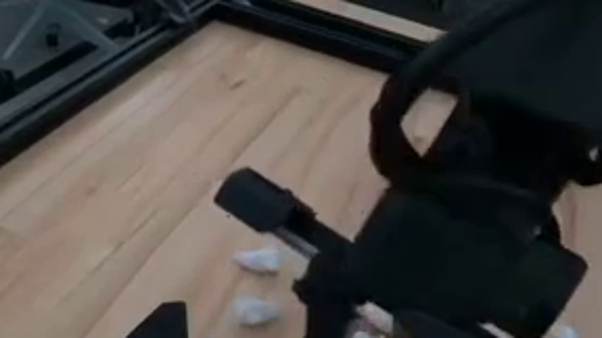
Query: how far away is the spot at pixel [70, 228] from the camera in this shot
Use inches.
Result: Somewhere near 16.4 in.
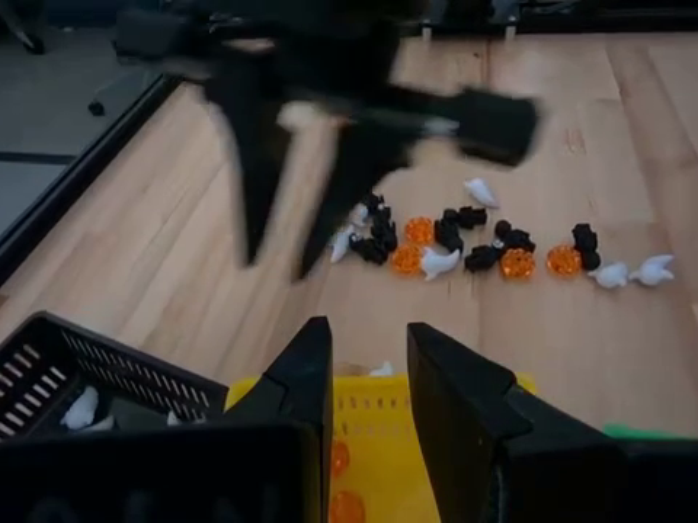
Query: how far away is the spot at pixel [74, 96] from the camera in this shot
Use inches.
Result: Somewhere near 106.8 in.
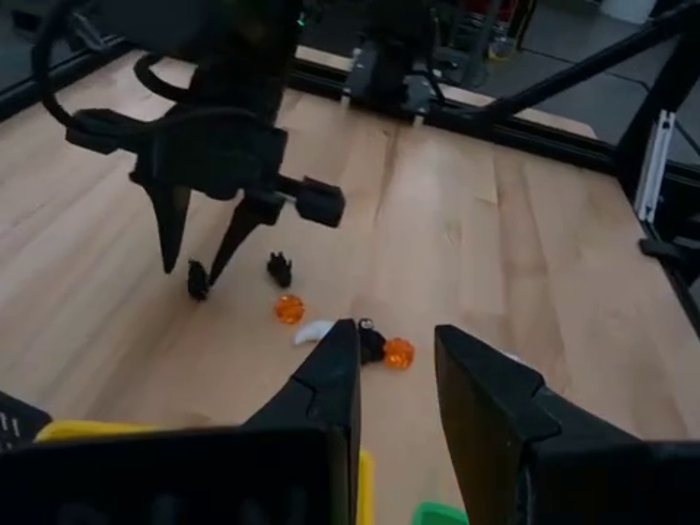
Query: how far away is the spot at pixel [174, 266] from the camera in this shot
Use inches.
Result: Somewhere near 14.2 in.
